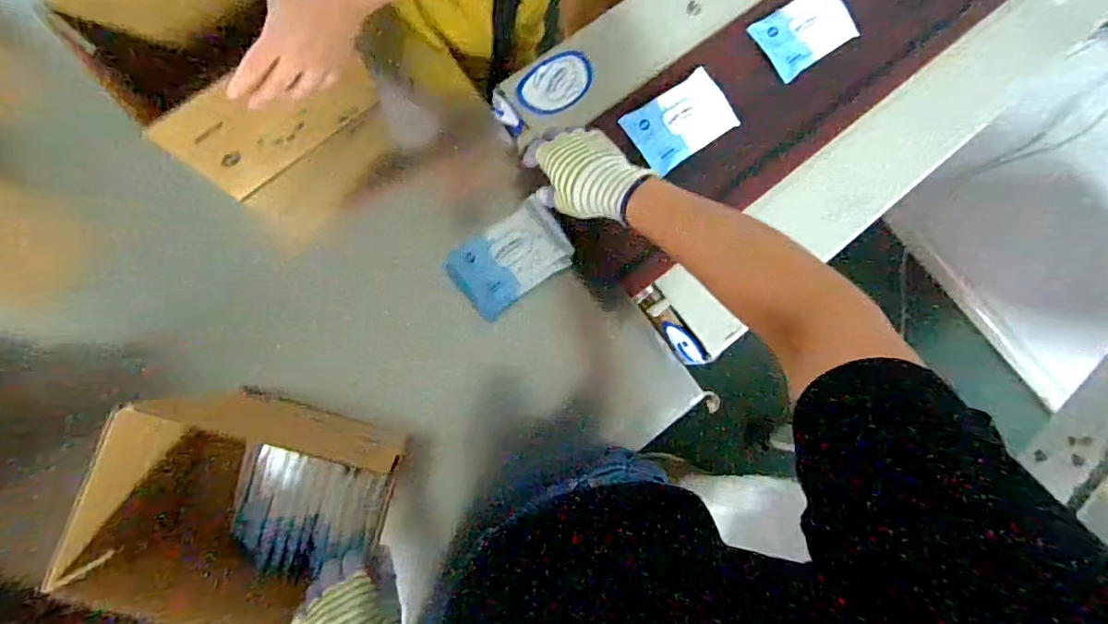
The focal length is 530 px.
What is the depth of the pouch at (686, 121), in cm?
63.9
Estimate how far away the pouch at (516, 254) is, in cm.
64.9
